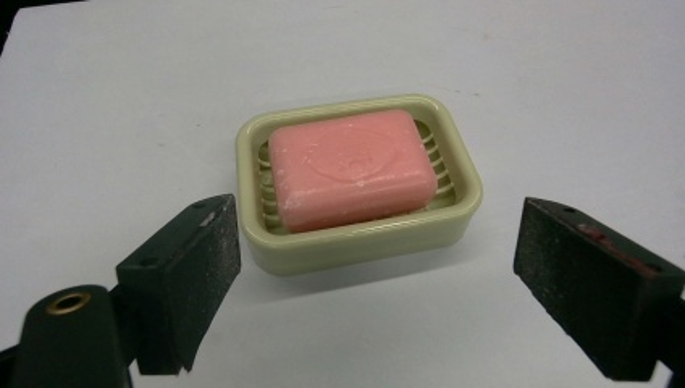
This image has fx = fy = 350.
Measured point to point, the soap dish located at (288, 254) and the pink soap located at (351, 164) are 5.2 cm apart.
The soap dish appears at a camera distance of 16.4 cm.
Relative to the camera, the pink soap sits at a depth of 16.6 cm.
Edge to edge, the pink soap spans 7.4 cm.
